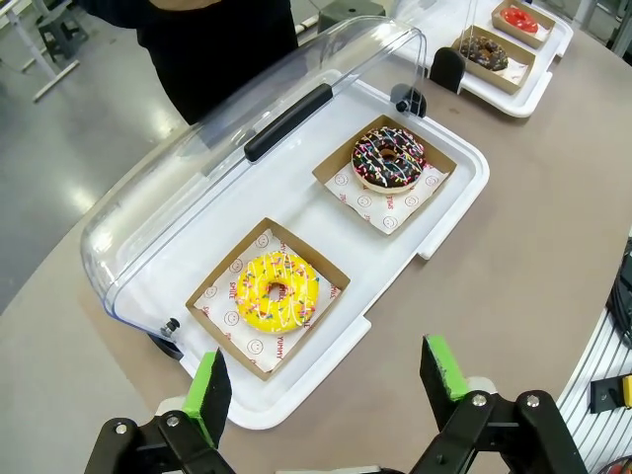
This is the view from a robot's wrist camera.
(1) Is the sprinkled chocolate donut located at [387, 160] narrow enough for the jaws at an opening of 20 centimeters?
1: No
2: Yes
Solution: 2
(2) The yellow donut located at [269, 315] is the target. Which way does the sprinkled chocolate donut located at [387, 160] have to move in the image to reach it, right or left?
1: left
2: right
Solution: 1
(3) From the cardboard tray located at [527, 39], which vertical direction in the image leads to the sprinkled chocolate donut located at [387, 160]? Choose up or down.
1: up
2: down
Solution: 2
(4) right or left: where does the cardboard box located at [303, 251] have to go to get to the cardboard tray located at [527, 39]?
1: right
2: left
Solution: 1
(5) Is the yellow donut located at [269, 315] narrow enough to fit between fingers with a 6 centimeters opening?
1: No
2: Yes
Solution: 1
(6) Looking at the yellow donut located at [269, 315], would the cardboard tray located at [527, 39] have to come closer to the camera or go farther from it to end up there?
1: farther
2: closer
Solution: 2
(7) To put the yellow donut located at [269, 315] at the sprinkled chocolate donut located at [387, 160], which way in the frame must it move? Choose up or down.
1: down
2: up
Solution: 2
